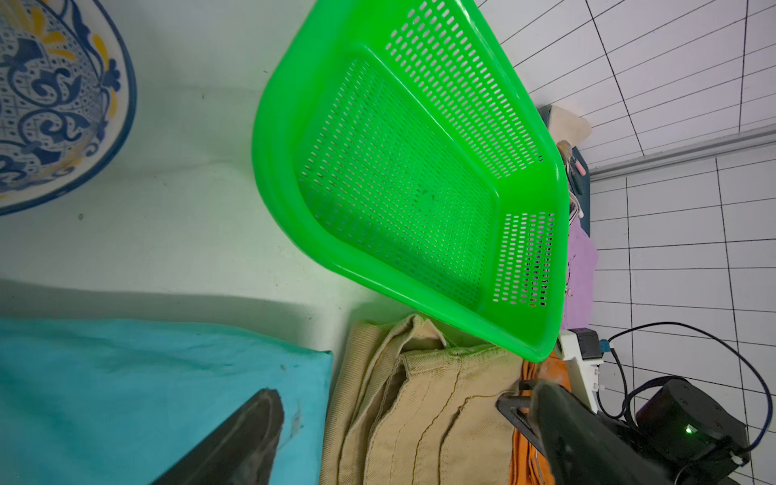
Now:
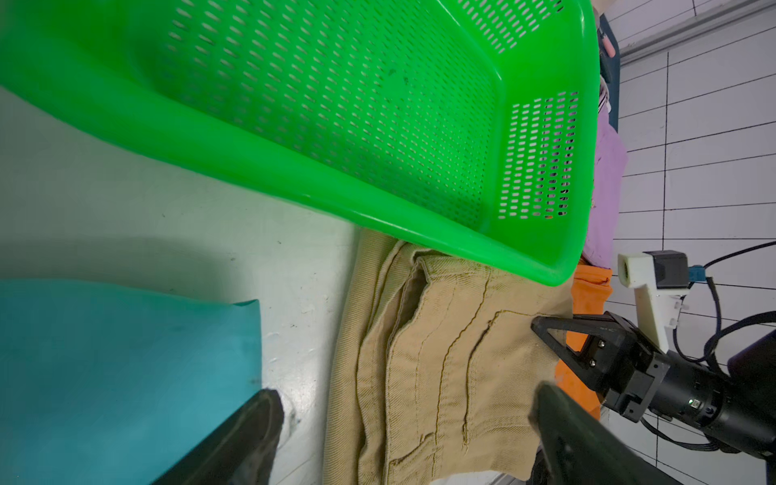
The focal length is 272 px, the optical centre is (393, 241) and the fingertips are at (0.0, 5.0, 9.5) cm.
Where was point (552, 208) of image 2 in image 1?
[535, 298]
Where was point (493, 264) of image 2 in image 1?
[488, 340]
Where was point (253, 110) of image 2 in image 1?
[338, 217]
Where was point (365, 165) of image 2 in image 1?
[400, 255]
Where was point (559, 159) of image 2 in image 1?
[540, 261]
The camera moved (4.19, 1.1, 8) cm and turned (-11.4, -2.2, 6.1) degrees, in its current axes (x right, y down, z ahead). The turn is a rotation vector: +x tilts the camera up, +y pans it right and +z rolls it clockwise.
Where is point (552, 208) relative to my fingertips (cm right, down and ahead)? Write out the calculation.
Match in image 1: (535, 298)
Lens distortion: small, but non-square pixels can throw off triangulation
Depth ≈ 26.5 cm
Right of the camera ≈ 15.5 cm
Down from the camera ≈ -3.0 cm
From the fingertips = (right, down, depth) − fingertips = (15.5, -3.0, 26.5) − (0.0, 5.0, 9.5) = (15.5, -8.0, 17.0) cm
Between the fingers? no
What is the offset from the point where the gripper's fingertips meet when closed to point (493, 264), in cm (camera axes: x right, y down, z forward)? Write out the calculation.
Match in image 1: (488, 340)
Lens distortion: small
Corrected for the turn = (488, 340) rotated by (11.4, 2.2, -6.1) degrees = (502, 273)
Disparity in x = 502 − 493 = 9 px, too small to triangulate
Depth ≈ 17.8 cm
Right of the camera = (x − centre x) × depth ÷ focal length = (493 − 393) × 17.8 ÷ 272 = 6.5 cm
Down from the camera = (y − centre y) × depth ÷ focal length = (264 − 241) × 17.8 ÷ 272 = 1.5 cm
From the fingertips = (right, down, depth) − fingertips = (6.5, 1.5, 17.8) − (0.0, 5.0, 9.5) = (6.5, -3.5, 8.3) cm
Between the fingers? no
